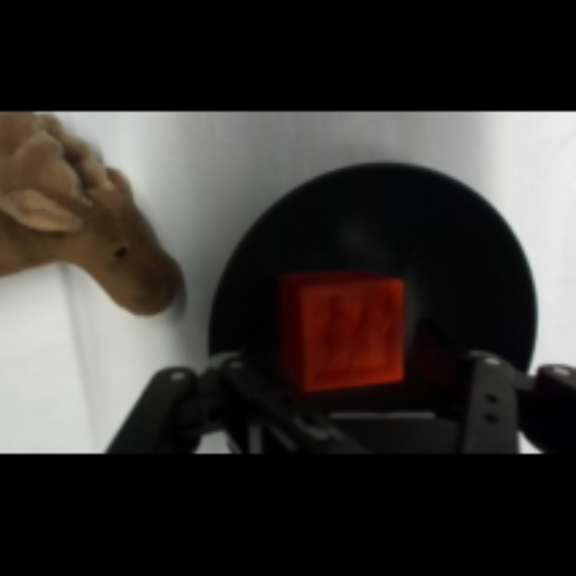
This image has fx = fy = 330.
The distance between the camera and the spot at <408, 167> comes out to 0.157m.
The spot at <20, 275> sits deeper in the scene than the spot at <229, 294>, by 0.033m.
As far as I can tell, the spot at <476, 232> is 0.175m from the camera.
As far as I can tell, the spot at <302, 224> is 0.196m from the camera.
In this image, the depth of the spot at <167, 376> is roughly 0.105m.
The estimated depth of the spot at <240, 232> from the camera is 0.217m.
